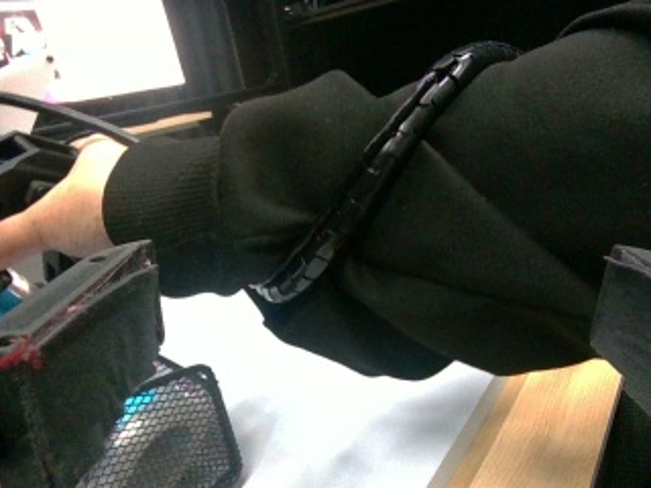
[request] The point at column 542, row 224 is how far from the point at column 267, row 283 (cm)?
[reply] Approximately 10.2 cm.
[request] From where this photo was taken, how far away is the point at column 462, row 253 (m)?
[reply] Approximately 0.149 m.
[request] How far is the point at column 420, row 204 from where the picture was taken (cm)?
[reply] Approximately 15.3 cm.
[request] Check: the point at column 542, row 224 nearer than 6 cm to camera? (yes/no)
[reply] No.
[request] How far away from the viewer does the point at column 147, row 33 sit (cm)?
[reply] Approximately 181.4 cm.
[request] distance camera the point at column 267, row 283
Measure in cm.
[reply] Approximately 17.6 cm.
